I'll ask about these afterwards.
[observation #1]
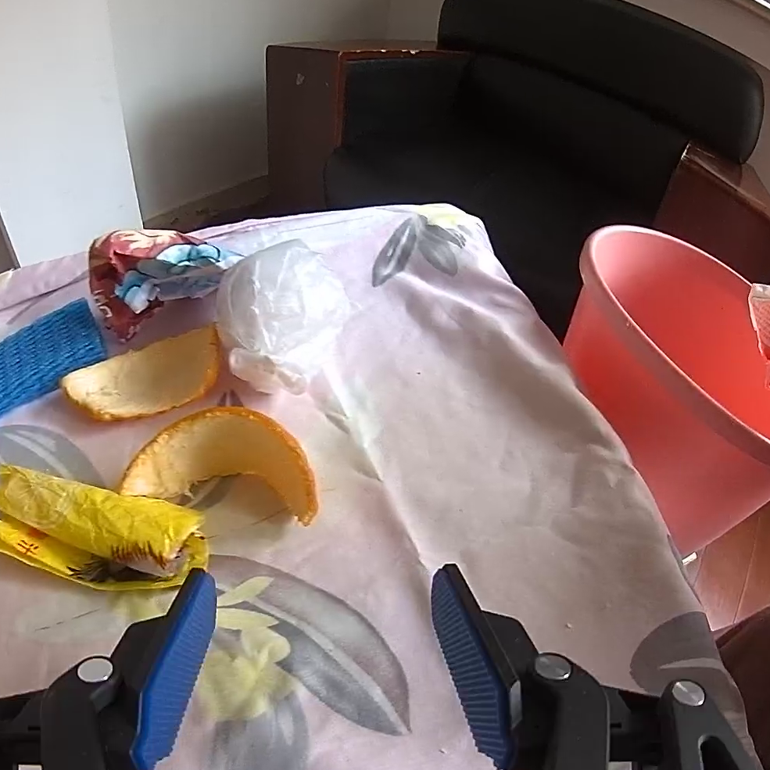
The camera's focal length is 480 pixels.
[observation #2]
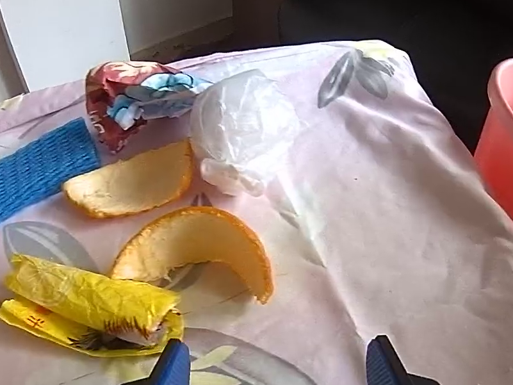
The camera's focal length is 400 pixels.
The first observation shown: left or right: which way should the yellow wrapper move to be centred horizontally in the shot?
right

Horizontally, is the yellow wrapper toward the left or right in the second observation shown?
left

